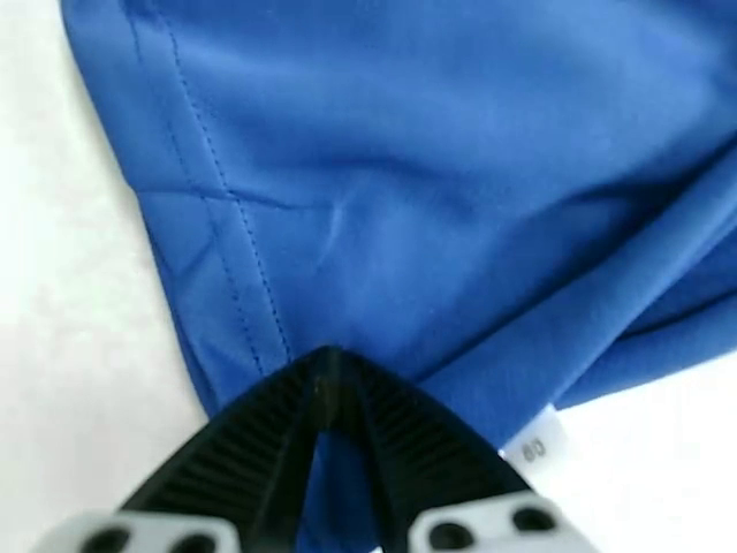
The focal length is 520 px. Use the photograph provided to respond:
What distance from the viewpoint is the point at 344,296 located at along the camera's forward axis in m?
0.123

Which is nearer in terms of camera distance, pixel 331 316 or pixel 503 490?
pixel 503 490

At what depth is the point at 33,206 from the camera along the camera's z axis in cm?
13.0

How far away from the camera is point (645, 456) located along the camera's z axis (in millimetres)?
124

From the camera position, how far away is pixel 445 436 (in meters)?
0.092

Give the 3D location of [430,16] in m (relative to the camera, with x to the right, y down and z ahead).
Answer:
(0.013, -0.055, 0.111)

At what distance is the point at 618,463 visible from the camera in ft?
0.410

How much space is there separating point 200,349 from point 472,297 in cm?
6.5

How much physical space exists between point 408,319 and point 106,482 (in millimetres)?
92

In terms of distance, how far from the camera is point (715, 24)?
11.0 cm

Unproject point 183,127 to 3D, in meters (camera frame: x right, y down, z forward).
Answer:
(-0.042, -0.034, 0.118)

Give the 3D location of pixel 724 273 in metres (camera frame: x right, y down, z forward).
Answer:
(0.079, -0.001, 0.115)

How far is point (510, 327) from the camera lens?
0.121 metres

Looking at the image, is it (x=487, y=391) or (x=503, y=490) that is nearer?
(x=503, y=490)

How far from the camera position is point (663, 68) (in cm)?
11.2

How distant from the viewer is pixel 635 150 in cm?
11.5

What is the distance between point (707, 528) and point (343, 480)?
0.288 ft

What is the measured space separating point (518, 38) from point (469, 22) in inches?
0.44

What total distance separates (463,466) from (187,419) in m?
0.080

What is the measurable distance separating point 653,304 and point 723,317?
1.4 cm
